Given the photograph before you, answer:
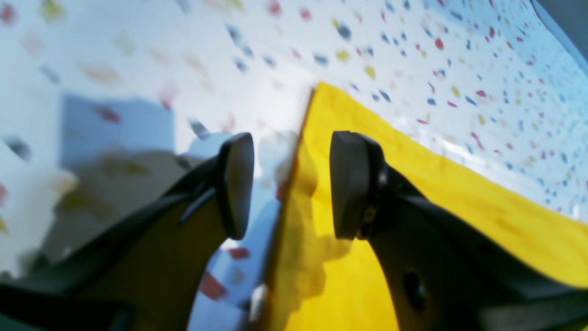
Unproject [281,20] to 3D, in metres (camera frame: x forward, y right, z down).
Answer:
(0.179, -0.012, -0.106)

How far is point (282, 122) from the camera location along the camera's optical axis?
0.16 m

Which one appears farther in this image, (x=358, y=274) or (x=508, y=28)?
(x=508, y=28)

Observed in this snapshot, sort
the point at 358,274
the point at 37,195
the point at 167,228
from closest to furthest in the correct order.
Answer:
the point at 167,228 < the point at 37,195 < the point at 358,274

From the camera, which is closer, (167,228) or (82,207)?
(167,228)

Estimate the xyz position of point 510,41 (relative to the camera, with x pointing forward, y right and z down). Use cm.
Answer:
(34.0, 29.2, -17.5)

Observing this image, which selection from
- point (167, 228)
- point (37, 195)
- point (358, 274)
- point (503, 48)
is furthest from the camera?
point (503, 48)

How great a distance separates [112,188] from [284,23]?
0.496ft

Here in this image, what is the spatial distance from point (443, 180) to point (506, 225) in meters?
0.08

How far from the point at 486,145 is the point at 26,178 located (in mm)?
328

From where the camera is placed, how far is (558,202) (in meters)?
0.27

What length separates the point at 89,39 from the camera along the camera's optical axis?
0.401 ft

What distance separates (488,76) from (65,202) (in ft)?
1.26

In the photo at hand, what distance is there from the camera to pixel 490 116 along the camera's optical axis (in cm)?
26.2

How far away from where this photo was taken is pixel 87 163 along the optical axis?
10.9 centimetres

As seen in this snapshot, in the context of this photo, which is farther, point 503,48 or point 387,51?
point 503,48

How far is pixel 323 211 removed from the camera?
14.8cm

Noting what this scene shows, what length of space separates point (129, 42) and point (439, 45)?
0.908 feet

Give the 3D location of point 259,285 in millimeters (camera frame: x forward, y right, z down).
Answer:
(125, -20, 59)

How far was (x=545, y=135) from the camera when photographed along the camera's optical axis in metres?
0.30

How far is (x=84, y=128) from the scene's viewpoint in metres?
0.11

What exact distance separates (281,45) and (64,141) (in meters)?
0.13

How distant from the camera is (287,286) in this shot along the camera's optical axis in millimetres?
129
